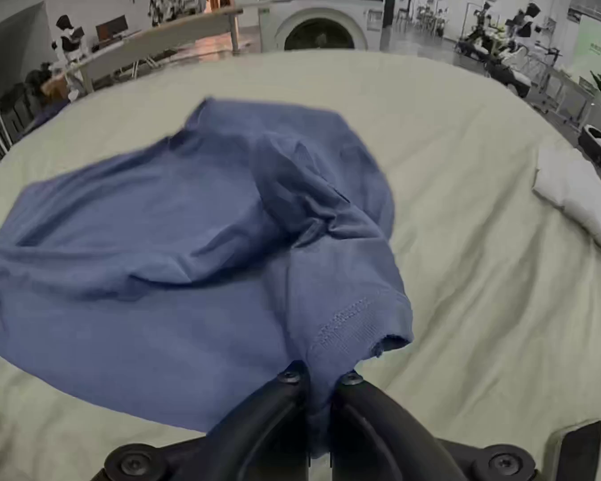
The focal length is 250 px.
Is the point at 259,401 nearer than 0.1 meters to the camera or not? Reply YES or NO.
YES
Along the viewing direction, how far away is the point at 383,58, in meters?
around 0.571 meters
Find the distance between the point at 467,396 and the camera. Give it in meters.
around 0.126 meters
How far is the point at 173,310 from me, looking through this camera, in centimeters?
around 16.0 centimeters
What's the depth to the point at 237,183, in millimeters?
around 243 millimeters
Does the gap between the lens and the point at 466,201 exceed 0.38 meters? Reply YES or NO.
NO
